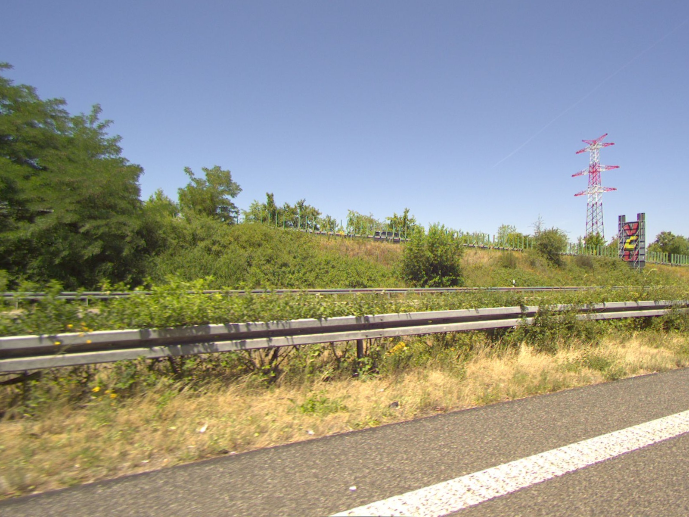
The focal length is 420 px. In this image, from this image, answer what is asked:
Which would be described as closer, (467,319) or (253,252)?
(467,319)

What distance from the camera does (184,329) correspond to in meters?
4.59

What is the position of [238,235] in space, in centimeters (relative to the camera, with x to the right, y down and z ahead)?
(-760, -163, 3098)

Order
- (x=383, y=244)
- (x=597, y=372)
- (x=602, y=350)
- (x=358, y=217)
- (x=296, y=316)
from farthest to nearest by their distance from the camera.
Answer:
(x=358, y=217)
(x=383, y=244)
(x=602, y=350)
(x=597, y=372)
(x=296, y=316)

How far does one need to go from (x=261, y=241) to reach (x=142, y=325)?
26400 mm

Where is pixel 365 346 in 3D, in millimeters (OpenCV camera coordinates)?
(320, 1251, 6243)

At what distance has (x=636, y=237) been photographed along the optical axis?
47142mm

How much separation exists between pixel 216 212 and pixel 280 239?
6.10 m

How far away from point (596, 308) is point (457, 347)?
3470 millimetres

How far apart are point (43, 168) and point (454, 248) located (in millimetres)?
28011

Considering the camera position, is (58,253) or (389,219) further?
(389,219)

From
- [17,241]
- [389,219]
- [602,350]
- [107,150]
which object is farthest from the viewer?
[389,219]

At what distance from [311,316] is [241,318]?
0.84 m

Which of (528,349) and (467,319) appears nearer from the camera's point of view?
(467,319)

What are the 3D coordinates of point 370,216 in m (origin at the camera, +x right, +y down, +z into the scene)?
(3.09, -4.78, 50.43)

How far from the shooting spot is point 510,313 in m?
6.96

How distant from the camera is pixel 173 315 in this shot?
14.7 ft

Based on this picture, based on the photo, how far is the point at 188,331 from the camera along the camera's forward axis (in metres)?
4.59

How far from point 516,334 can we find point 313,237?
31141mm

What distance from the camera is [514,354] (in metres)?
6.69

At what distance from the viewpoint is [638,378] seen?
217 inches

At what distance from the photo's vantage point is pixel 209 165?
109ft

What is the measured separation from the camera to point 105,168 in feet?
84.7
